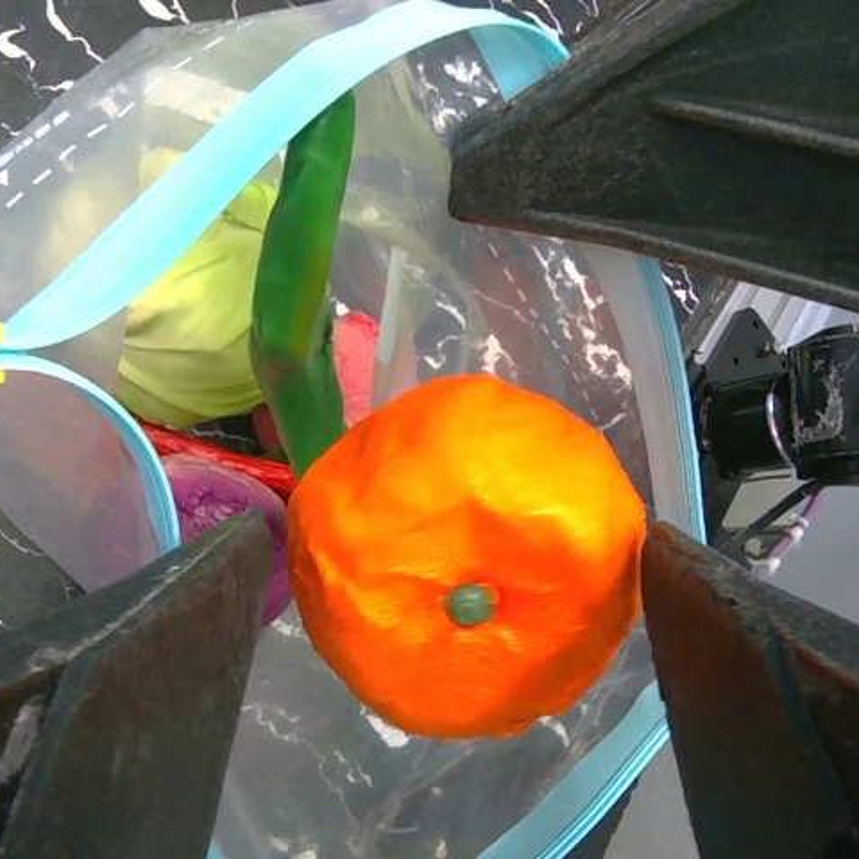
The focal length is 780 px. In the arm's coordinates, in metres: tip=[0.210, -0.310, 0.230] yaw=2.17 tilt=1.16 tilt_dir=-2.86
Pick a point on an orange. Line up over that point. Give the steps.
Orange: pixel (466, 510)
Going straight down, the gripper lands at: (450, 534)
Gap right in the picture ~ -0.012 m (measured parallel to the ground, though from here the point appears right of the landing spot)
Gap up in the picture ~ 0.002 m
Picture right, in the arm's axes = (cos(yaw), sin(yaw)) = (cos(2.17), sin(2.17)) = (-0.564, 0.826)
Picture up, in the arm's axes = (-sin(yaw), cos(yaw)) = (-0.826, -0.564)
Move = gap right * picture right + gap up * picture up = -0.012 * (-0.564, 0.826) + 0.002 * (-0.826, -0.564) = (0.005, -0.011) m
New position = tip + move = (0.210, -0.310) + (0.005, -0.011) = (0.215, -0.321) m
Distance to move = sqrt(0.005**2 + (-0.011)**2) = 0.012 m
Lined up already (within 0.02 m)? 0.012 < 0.02, so yes
